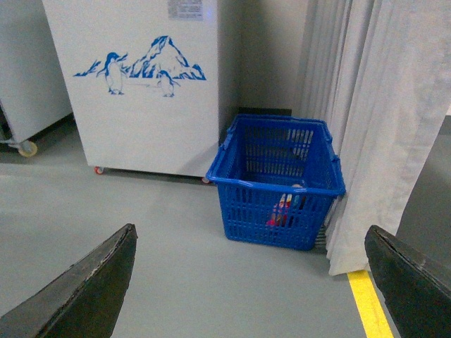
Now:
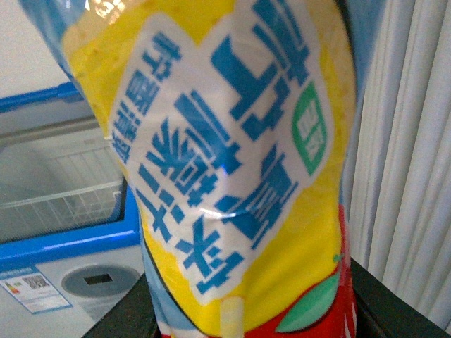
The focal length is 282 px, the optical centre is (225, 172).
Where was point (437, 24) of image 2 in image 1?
out of view
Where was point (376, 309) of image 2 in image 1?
on the gripper
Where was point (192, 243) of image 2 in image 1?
moved
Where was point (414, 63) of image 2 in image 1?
out of view
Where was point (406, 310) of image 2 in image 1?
on the gripper
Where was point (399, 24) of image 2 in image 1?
out of view
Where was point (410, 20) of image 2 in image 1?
out of view
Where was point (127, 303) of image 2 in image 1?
on the gripper
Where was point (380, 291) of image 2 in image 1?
on the gripper
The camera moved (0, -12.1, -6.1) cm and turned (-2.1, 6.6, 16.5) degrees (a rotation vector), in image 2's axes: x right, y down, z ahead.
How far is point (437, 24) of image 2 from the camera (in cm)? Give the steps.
Match in image 1: out of view, so can't triangulate
Estimated depth ≈ 31.0 cm
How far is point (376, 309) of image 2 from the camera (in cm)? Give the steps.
Match in image 1: it moves with the camera, so can't triangulate
Estimated depth ≈ 6.4 cm
